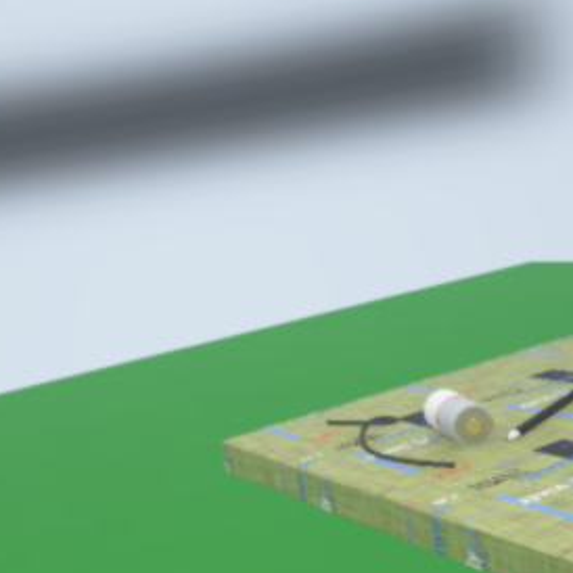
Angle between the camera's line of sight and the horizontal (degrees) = 7
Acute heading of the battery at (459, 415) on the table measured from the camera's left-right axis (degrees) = 77
